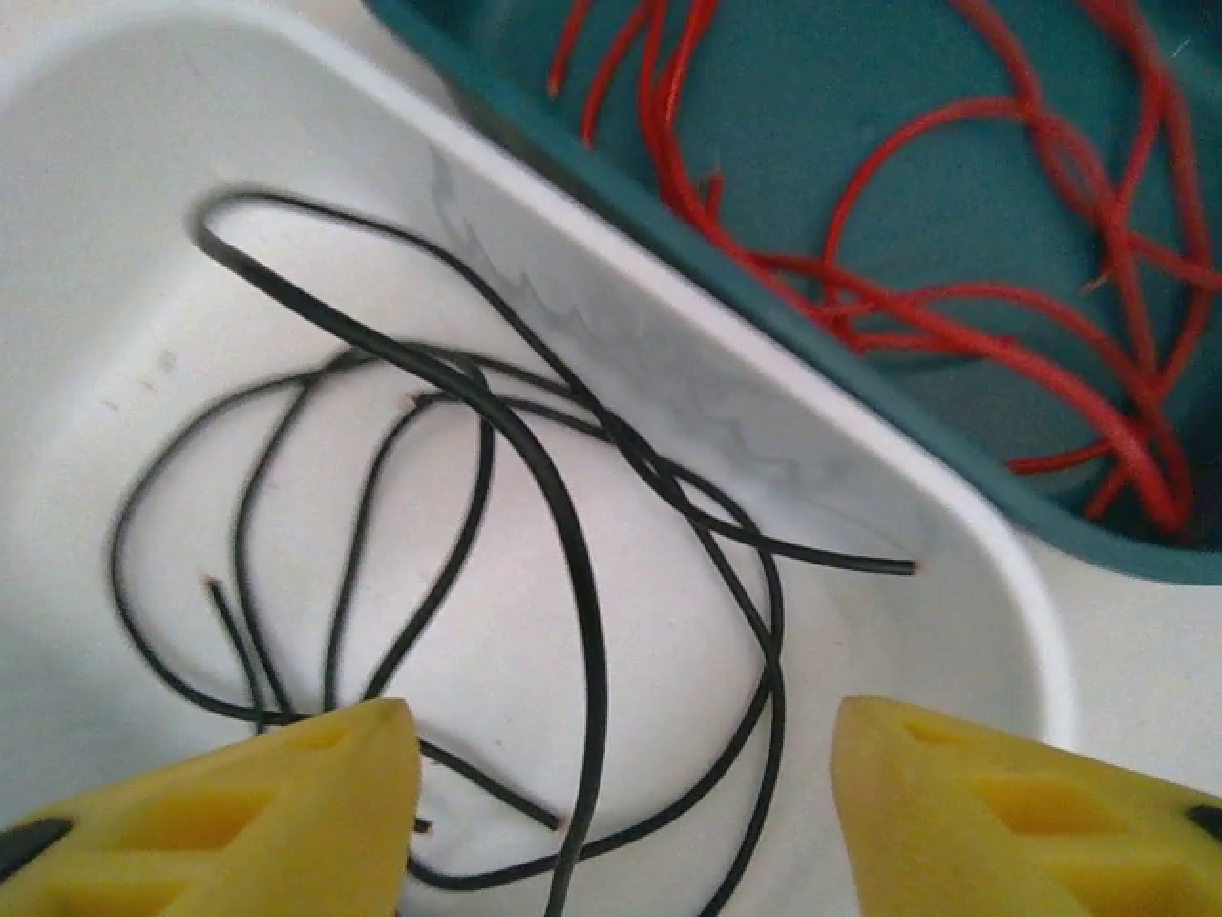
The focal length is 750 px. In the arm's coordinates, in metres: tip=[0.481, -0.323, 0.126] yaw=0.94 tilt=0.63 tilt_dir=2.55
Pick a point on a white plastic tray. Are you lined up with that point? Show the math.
White plastic tray: pixel (142, 109)
Going straight down, the gripper lands at: (636, 666)
Offset right in the image ~ -0.109 m
Offset up in the image ~ 0.125 m
Image right, in the arm's axes = (cos(yaw), sin(yaw)) = (cos(0.94), sin(0.94)) = (0.590, 0.808)
Image up, in the arm's axes = (-sin(yaw), cos(yaw)) = (-0.808, 0.590)
Move = offset right * image right + offset up * image up = -0.109 * (0.590, 0.808) + 0.125 * (-0.808, 0.590) = (-0.165, -0.014) m
Target = tip + move = (0.481, -0.323) + (-0.165, -0.014) = (0.316, -0.337) m
Length of the move = sqrt((-0.165)**2 + (-0.014)**2) = 0.166 m
Lined up (within 0.02 m)? 0.166 >= 0.02, so no
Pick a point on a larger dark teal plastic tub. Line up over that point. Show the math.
Larger dark teal plastic tub: pixel (799, 85)
Going straight down, the gripper lands at: (636, 666)
Offset right in the image ~ 0.048 m
Offset up in the image ~ 0.154 m
Image right, in the arm's axes = (cos(yaw), sin(yaw)) = (cos(0.94), sin(0.94)) = (0.590, 0.808)
Image up, in the arm's axes = (-sin(yaw), cos(yaw)) = (-0.808, 0.590)
Move = offset right * image right + offset up * image up = 0.048 * (0.590, 0.808) + 0.154 * (-0.808, 0.590) = (-0.096, 0.130) m
Target = tip + move = (0.481, -0.323) + (-0.096, 0.130) = (0.385, -0.193) m
Length of the move = sqrt((-0.096)**2 + 0.130**2) = 0.162 m
Lined up before moving (within 0.02 m)? 0.162 >= 0.02, so no
